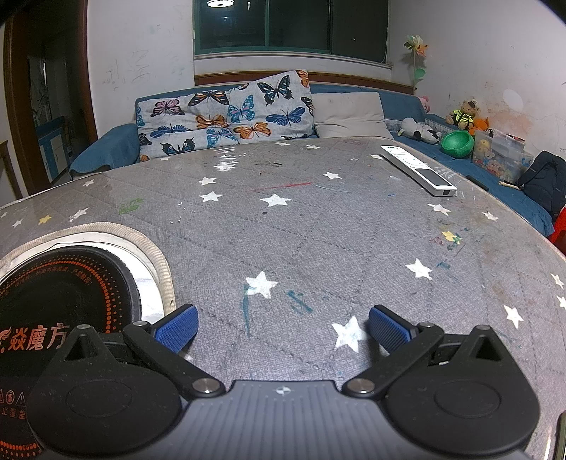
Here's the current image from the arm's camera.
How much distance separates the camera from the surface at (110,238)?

About 22.2 centimetres.

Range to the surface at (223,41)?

About 187.6 centimetres.

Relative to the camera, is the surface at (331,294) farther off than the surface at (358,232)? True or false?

False

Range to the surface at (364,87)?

Looks like 187.4 centimetres.

